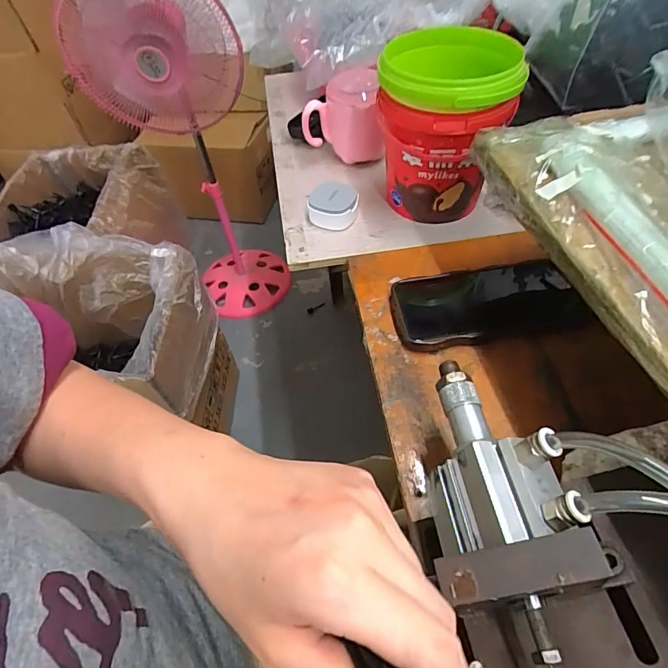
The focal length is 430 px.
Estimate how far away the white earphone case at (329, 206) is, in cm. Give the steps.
Opposite edges: (306, 206), (358, 206)
Actual span ≈ 6.0 cm
Span in pixels = 358 - 306 = 52 px
Distance from the camera = focal length × actual span / span in pixels = 430 × 6.0 / 52 = 49.6 cm
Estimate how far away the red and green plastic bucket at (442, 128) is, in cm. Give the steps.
Opposite edges: (452, 26), (452, 222)
Actual span ≈ 20.6 cm
Span in pixels = 222 - 26 = 196 px
Distance from the camera = focal length × actual span / span in pixels = 430 × 20.6 / 196 = 45.2 cm
